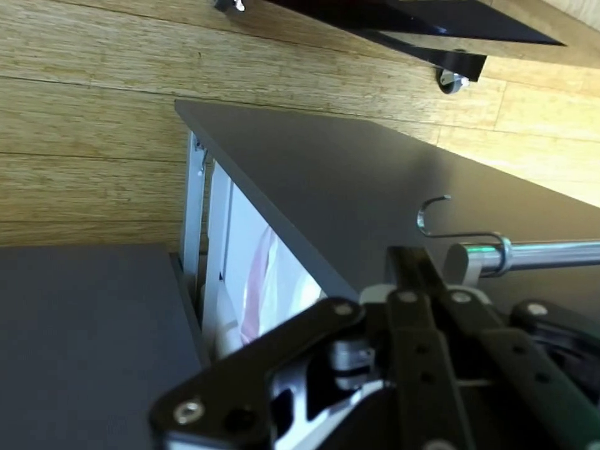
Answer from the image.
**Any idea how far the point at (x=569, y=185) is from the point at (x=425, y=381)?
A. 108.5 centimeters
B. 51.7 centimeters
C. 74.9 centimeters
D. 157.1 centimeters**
D

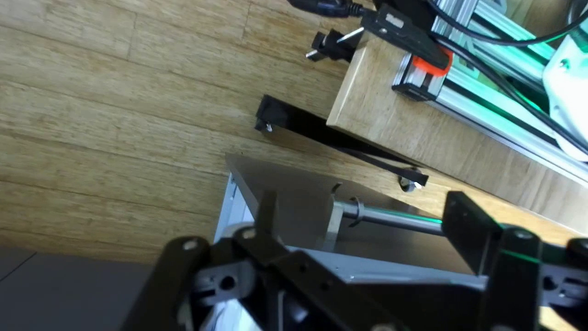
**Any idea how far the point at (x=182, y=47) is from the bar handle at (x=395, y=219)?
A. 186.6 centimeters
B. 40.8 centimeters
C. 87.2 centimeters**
C

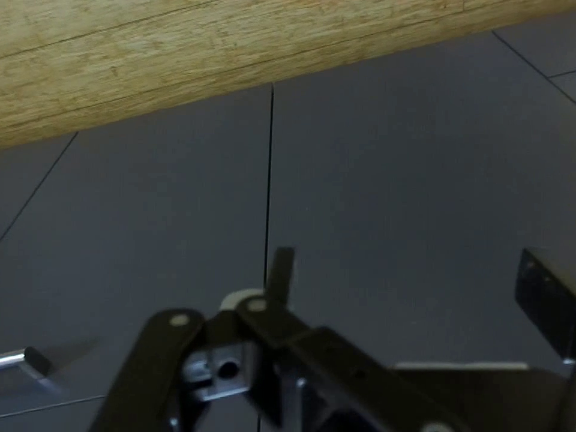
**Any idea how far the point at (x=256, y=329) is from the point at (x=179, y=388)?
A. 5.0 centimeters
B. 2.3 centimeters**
B

